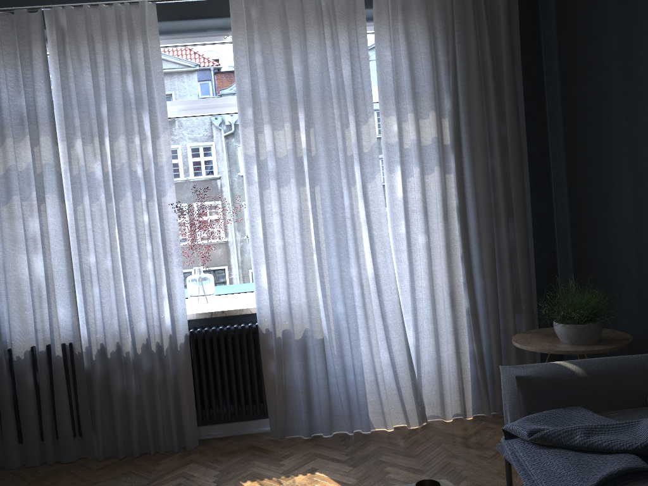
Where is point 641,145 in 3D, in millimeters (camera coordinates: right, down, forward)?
(1617, -544, 2860)

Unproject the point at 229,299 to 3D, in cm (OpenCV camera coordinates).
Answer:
(-65, 33, 388)

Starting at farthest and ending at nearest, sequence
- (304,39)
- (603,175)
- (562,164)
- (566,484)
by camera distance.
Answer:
(562,164) → (304,39) → (603,175) → (566,484)

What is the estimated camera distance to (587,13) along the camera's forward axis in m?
3.23

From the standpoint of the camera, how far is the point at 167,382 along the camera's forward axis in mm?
3459

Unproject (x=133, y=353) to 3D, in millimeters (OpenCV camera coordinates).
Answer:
(-1189, 632, 3498)

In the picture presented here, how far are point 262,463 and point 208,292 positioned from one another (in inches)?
44.5

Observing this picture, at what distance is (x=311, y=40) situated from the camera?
350 centimetres

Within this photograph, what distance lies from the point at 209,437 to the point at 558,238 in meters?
2.69

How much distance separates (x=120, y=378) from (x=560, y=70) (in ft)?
11.1

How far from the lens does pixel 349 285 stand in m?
3.51

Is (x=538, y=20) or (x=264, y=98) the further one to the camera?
(x=538, y=20)

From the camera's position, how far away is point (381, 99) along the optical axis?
11.6 feet

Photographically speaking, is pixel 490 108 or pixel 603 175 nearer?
pixel 603 175

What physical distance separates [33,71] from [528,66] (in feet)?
10.4

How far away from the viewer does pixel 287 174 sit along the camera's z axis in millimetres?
3489

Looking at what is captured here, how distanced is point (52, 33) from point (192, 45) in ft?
2.86

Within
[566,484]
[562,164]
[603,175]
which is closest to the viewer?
[566,484]

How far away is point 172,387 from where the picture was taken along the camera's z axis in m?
3.49

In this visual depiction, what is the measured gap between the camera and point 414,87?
352cm

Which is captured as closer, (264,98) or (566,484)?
(566,484)

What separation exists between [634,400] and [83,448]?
313 centimetres

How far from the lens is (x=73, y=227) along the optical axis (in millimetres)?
3428
